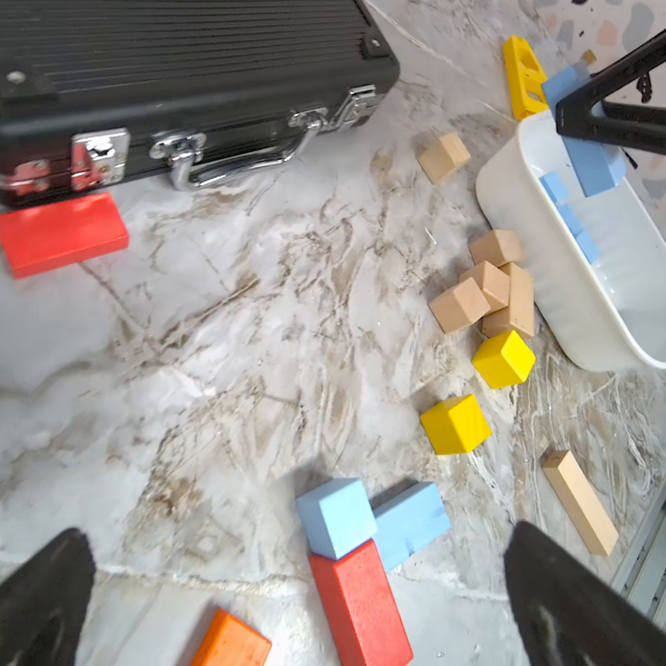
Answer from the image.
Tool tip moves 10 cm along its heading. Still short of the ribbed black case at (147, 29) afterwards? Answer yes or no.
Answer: Yes.
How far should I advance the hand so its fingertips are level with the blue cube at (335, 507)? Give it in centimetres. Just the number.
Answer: 9.4
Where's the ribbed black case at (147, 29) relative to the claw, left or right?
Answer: left
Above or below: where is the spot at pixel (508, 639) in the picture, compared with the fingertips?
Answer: Below.
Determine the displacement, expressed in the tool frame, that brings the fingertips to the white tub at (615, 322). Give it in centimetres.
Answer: 26.4 to the right, 7.7 down and 24.1 forward
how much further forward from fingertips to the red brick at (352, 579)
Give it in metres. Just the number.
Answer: 0.073
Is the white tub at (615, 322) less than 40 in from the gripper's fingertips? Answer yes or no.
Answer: Yes.
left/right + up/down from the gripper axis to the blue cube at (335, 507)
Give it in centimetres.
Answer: 2.0 to the right and 10.4 down
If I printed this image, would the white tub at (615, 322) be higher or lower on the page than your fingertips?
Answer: Higher.
